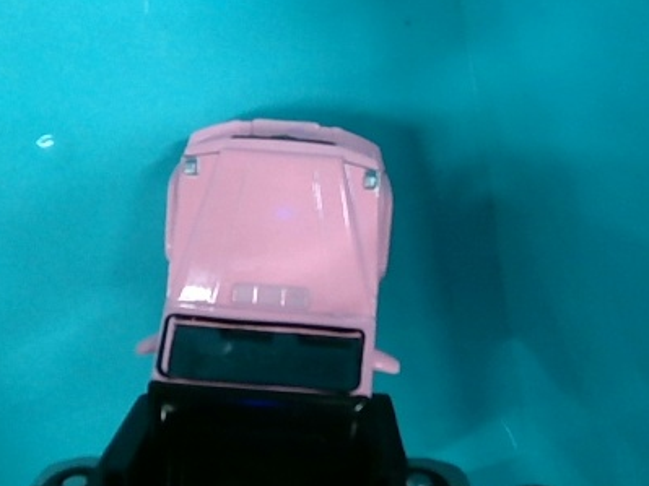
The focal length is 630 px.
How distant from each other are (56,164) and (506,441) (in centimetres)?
17.1

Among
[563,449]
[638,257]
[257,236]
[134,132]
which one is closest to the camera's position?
[638,257]

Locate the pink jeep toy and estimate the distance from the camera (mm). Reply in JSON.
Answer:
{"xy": [274, 252], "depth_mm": 132}

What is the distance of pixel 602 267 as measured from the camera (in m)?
0.126

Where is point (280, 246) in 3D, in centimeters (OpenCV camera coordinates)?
(-0.9, 0.1, 13.2)

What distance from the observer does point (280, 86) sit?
154 mm

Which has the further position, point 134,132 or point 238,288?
point 134,132

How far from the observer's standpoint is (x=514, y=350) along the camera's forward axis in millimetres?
200

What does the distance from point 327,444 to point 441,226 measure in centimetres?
7.5

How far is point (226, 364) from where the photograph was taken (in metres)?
0.129

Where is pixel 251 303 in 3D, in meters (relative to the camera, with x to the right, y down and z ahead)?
(-0.015, 0.012, 0.133)

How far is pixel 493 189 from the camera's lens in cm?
17.3

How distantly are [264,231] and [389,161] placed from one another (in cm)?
5.2

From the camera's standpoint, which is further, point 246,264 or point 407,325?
point 407,325

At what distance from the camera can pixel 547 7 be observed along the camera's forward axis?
0.120m

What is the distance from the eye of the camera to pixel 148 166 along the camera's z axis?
160 mm

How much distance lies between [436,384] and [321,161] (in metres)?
0.105

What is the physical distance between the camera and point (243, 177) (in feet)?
0.420
